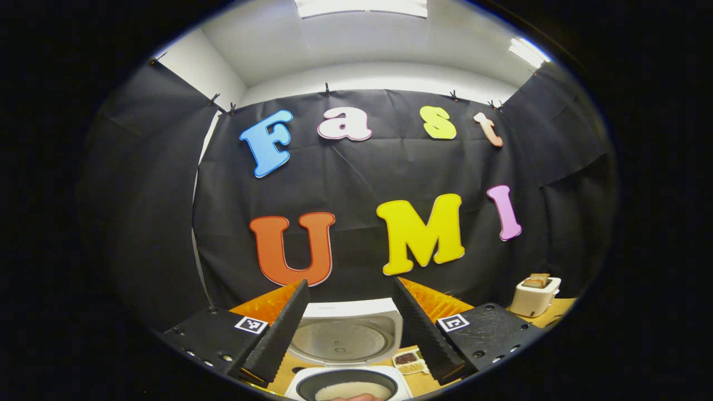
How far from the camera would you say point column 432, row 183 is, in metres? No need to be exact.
0.67 m.
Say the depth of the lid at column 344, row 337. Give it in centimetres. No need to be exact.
20 cm.
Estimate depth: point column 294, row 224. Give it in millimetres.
607 mm.
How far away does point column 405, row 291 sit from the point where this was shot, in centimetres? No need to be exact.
11 cm.
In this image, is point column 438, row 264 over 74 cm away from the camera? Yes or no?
No.
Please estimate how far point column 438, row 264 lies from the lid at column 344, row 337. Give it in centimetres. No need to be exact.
51 cm.
